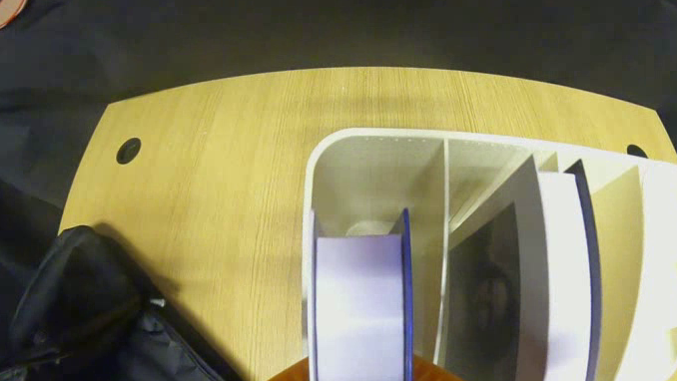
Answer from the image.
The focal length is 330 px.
1. Is point (233,358) or point (454,88) the nearer one?
point (233,358)
2. Quick one: depth of point (579,41)? Round it.
26 centimeters
3. Which of point (225,213) or point (96,165) is the shorter distance from the camera?
point (225,213)
4. What's the camera depth reading for point (143,55)? Round it.
37 centimeters
